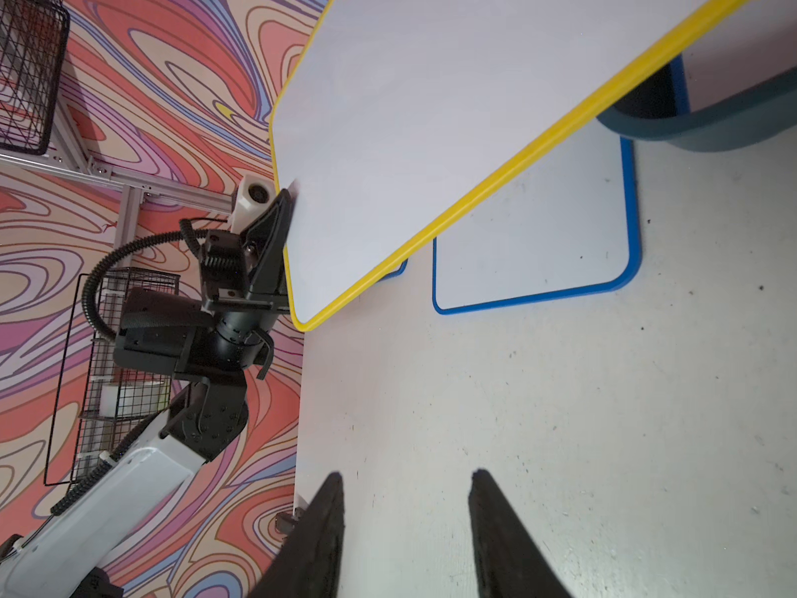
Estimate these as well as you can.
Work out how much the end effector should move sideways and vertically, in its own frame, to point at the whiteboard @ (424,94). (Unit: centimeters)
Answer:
0.5 centimeters right, 9.8 centimeters up
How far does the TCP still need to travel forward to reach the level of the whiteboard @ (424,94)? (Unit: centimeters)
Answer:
12.8 centimeters
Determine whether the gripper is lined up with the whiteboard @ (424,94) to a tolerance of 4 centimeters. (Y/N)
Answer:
N
